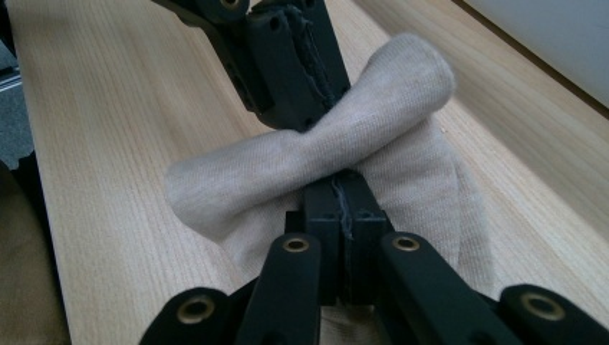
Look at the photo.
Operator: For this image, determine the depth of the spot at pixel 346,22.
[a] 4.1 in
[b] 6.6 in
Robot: b
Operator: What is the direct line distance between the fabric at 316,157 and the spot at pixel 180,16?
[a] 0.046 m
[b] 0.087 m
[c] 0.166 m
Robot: a
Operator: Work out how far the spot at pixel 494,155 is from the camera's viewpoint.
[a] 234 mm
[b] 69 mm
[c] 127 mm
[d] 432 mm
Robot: c
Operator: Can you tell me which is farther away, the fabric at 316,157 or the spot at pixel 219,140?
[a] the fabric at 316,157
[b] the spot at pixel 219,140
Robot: b
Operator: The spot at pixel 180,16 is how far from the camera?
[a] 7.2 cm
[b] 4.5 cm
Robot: a
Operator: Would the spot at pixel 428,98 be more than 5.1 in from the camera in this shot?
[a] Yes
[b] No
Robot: b
